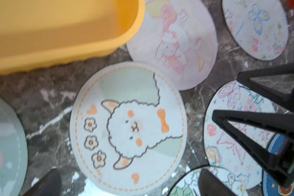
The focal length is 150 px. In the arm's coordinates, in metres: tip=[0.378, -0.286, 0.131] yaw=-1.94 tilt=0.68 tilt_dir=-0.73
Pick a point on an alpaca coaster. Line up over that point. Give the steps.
Alpaca coaster: pixel (128, 127)
Where the gripper would land: (106, 144)
Offset right in the image ~ 0.031 m
Offset up in the image ~ 0.022 m
Image right, in the arm's axes = (cos(yaw), sin(yaw)) = (cos(-1.94), sin(-1.94)) = (-0.361, -0.933)
Image up, in the arm's axes = (-sin(yaw), cos(yaw)) = (0.933, -0.361)
Move = offset right * image right + offset up * image up = 0.031 * (-0.361, -0.933) + 0.022 * (0.933, -0.361) = (0.009, -0.037) m
New position = tip + move = (0.378, -0.286) + (0.009, -0.037) = (0.387, -0.323) m
Distance to move = sqrt(0.009**2 + (-0.037)**2) = 0.038 m
Lined up before the move (within 0.02 m)? 0.038 >= 0.02, so no
